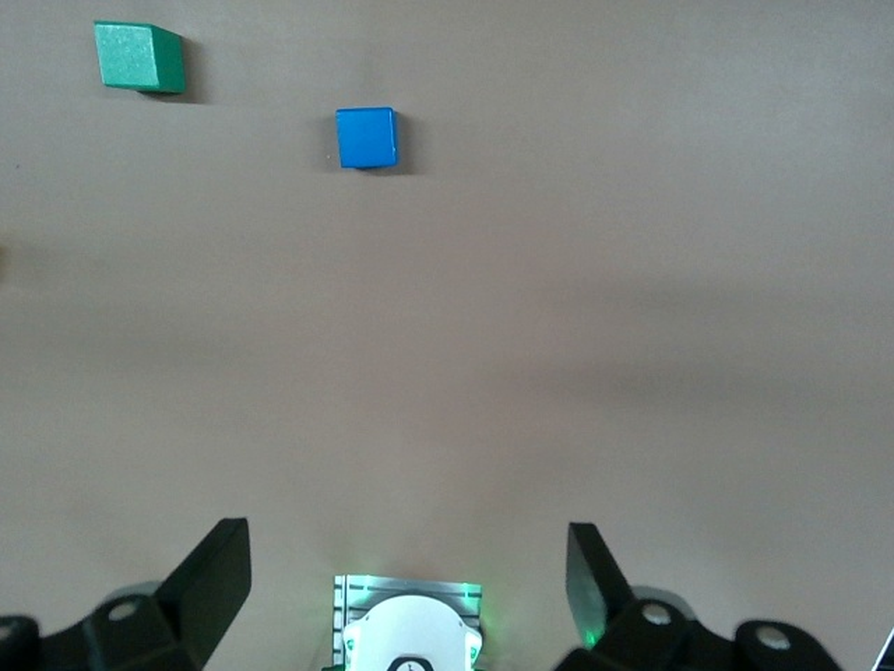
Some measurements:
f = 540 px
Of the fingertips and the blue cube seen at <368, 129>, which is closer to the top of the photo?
The blue cube seen at <368, 129> is nearer the top of the photo than the fingertips.
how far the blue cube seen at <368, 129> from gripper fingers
It measures 40.0 cm.
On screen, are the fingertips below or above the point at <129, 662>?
In the shot, the fingertips are above the point at <129, 662>.
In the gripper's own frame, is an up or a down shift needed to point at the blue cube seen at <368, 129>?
Move up.
